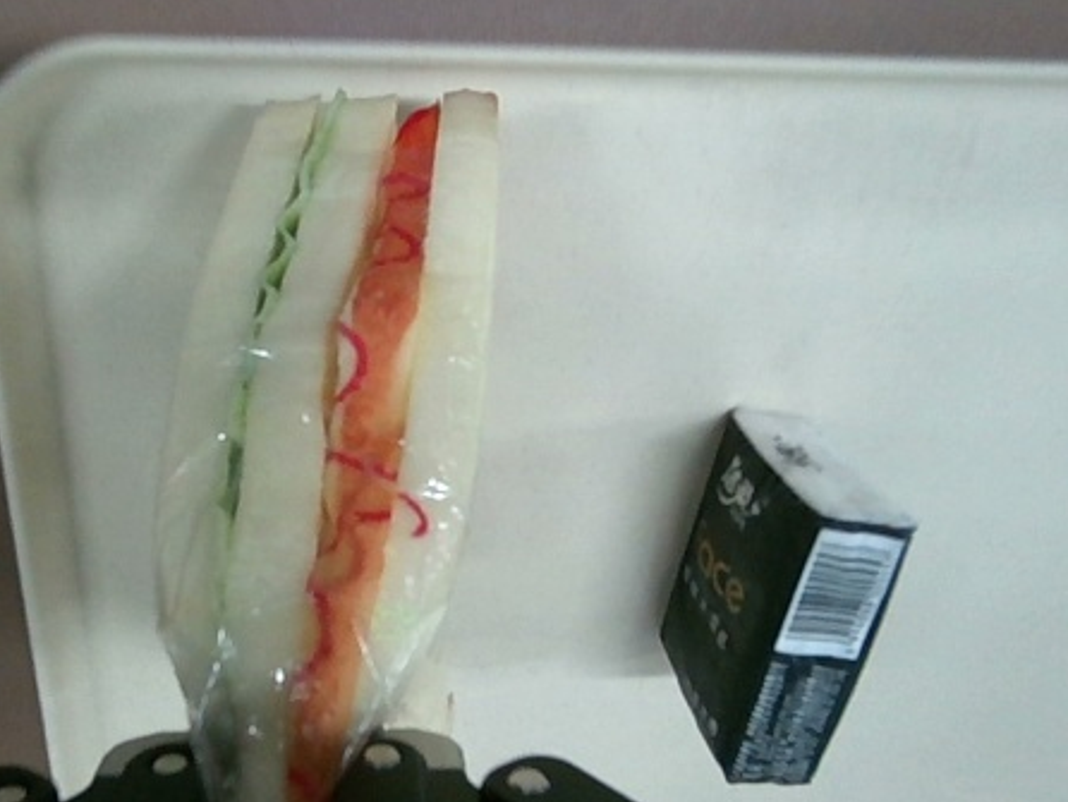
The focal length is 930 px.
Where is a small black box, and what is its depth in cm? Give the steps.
Location: (786, 594)
Endpoints: (721, 764), (827, 456)
Span in pixels = √((827 - 721)² + (764 - 456)²) = 326 px
Actual span ≈ 7.7 cm
Distance from the camera = focal length × actual span / span in pixels = 930 × 7.7 / 326 = 22.0 cm
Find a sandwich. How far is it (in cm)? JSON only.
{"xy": [338, 494], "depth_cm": 12.9}
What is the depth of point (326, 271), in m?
0.15
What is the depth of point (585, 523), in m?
0.26
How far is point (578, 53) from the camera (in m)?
0.21
